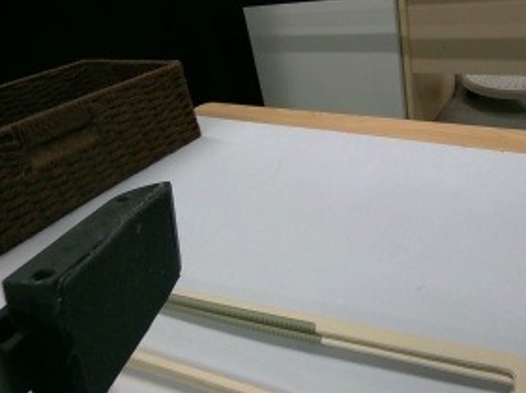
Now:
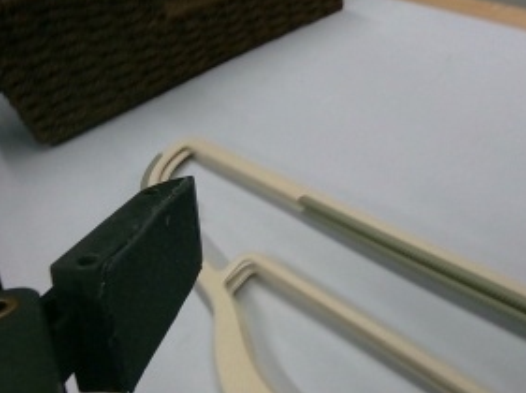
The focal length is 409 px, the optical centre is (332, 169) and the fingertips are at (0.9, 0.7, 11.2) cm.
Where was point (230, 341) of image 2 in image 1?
out of view
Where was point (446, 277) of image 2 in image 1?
[250, 322]
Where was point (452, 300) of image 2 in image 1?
[258, 338]
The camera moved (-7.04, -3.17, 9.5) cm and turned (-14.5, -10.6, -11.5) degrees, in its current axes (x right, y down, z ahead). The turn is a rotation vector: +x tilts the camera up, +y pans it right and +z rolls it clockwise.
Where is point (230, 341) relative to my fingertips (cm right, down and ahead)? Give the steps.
Match in image 1: out of view, so can't triangulate
Depth by eye ~ 21.2 cm
Right of the camera = (x - centre x) * depth / focal length = (230 - 332) * 21.2 / 409 = -5.3 cm
Down from the camera = (y - centre y) * depth / focal length = (341 - 169) * 21.2 / 409 = 8.9 cm
Offset = (right, down, depth) - fingertips = (-5.3, 8.9, 21.2) - (0.9, 0.7, 11.2) = (-6.2, 8.2, 10.0) cm
Between the fingers? no
